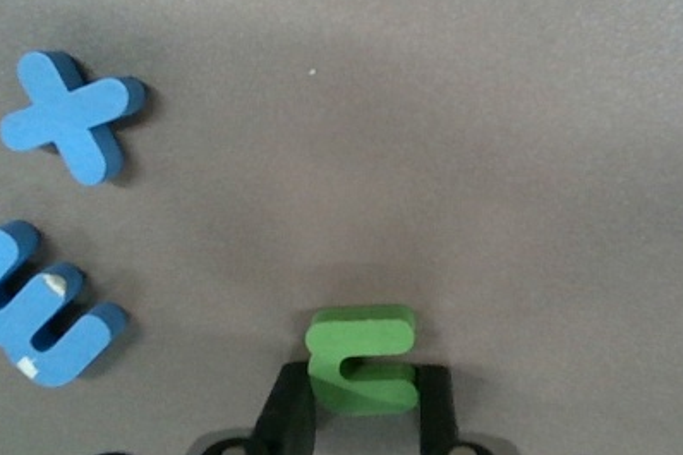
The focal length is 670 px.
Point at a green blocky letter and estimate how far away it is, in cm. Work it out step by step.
Position in the image: (352, 385)
Endpoints: (359, 308), (364, 414)
Apparent size = sqrt((364 - 359)**2 + (414 - 308)**2) = 106 px
True size ~ 2.5 cm
Depth = focal length * true size / apparent size = 670 * 2.5 / 106 = 15.8 cm
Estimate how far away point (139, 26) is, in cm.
14.2
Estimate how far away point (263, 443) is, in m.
0.12
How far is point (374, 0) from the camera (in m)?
0.14
